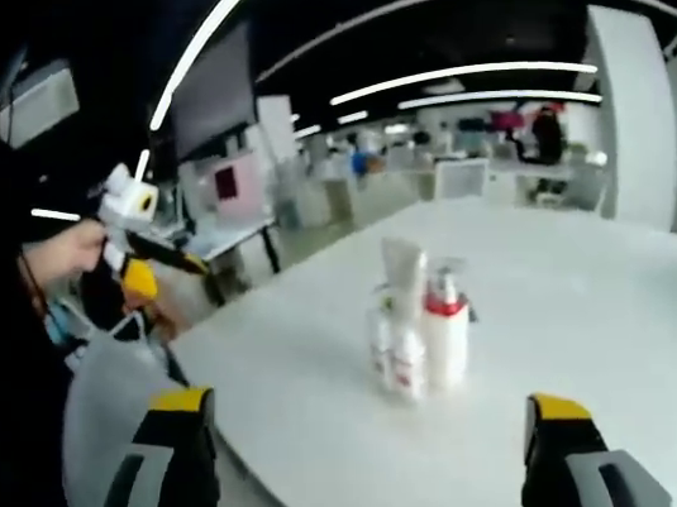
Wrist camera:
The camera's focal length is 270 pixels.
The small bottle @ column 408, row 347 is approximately 3.3 cm in width.
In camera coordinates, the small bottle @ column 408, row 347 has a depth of 25.6 cm.
